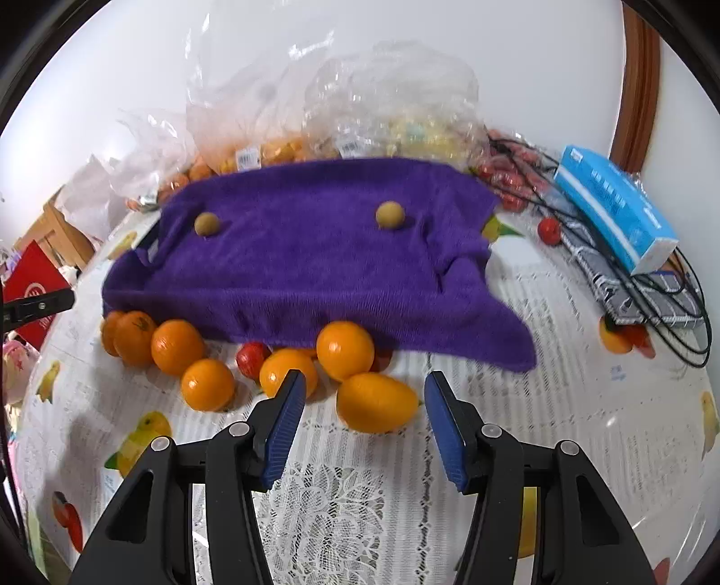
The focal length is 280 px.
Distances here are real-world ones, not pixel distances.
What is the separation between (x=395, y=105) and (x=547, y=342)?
0.266 meters

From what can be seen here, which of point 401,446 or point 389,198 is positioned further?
point 389,198

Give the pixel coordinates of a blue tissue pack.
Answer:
(617,207)

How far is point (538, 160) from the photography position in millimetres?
277

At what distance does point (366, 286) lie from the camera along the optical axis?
0.199 m

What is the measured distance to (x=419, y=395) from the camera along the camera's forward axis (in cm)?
15.4

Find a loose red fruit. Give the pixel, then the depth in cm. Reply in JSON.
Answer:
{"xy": [549, 231], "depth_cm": 21.7}

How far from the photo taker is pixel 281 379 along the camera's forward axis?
13.9cm

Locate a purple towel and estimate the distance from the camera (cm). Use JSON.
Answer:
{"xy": [315, 261], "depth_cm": 22.1}

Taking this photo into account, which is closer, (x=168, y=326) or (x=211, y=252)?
(x=168, y=326)

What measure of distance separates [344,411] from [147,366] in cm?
17.5

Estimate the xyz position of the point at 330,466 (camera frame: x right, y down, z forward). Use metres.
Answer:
(-0.019, 0.086, 0.130)

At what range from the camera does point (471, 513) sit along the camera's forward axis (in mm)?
107

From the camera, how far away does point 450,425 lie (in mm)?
81

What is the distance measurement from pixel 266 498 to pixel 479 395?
136mm

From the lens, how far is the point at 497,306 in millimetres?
146

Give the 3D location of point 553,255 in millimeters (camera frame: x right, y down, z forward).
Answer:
(178, -48, 216)

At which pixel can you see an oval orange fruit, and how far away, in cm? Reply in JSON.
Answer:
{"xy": [376, 403], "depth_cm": 12.7}

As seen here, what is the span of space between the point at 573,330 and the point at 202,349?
0.267 metres

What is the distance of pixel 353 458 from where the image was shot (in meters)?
0.133
